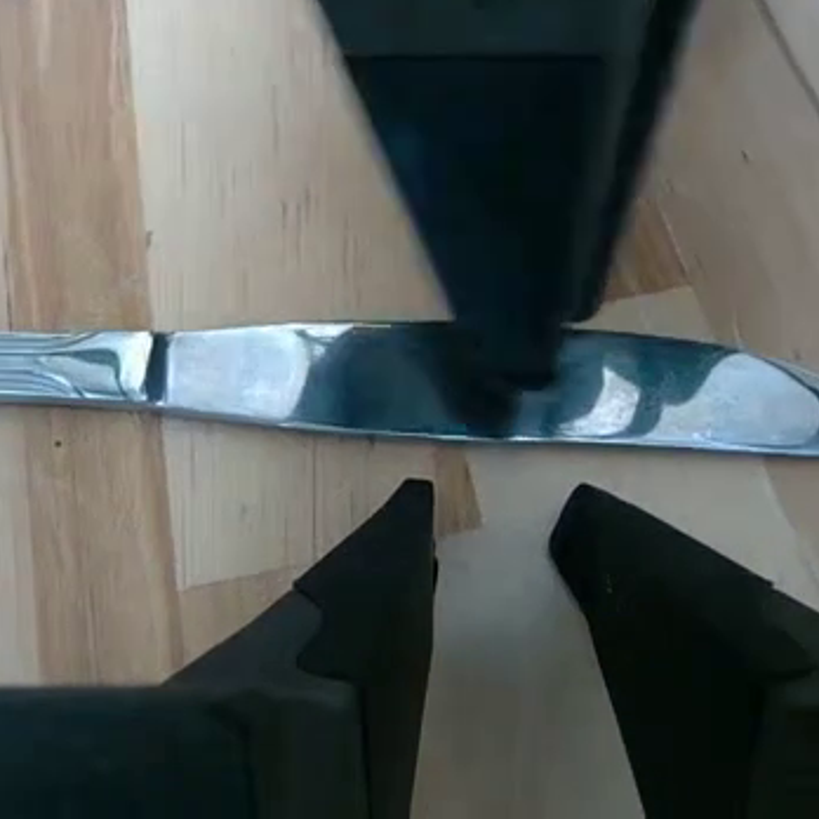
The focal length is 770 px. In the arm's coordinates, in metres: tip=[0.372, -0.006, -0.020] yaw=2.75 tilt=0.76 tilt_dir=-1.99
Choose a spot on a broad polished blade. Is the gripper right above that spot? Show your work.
Broad polished blade: pixel (344, 380)
Going straight down, the gripper lands at: (522, 529)
Offset right in the picture: about -0.026 m
Offset up in the picture: about 0.018 m
Picture right, in the arm's axes = (cos(yaw), sin(yaw)) = (cos(2.75), sin(2.75)) = (-0.924, 0.382)
Picture up, in the arm's axes = (-sin(yaw), cos(yaw)) = (-0.382, -0.924)
Move = offset right * picture right + offset up * picture up = -0.026 * (-0.924, 0.382) + 0.018 * (-0.382, -0.924) = (0.017, -0.027) m
Goal = tip + move = (0.372, -0.006) + (0.017, -0.027) = (0.389, -0.033) m
Distance to move = sqrt(0.017^2 + (-0.027)^2) = 0.032 m
Lined up (within 0.02 m)? 0.032 >= 0.02, so no
